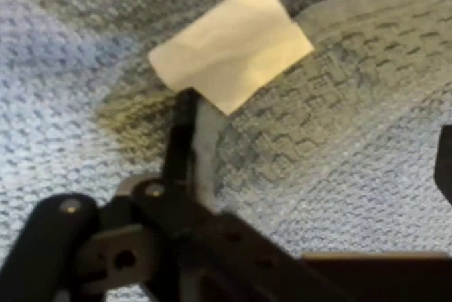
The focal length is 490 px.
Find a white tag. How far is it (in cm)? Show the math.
Position in the image: (230, 47)
Opposite edges: (176, 92), (288, 14)
Size in pixels = √((288 − 176)² + (92 − 14)²) = 136 px
Real size ≈ 4.0 cm
Distance = focal length × real size ÷ size in pixels = 490 × 4.0 ÷ 136 = 14.4 cm
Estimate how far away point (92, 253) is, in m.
0.108
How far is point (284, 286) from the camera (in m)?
0.078
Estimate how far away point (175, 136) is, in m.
0.148
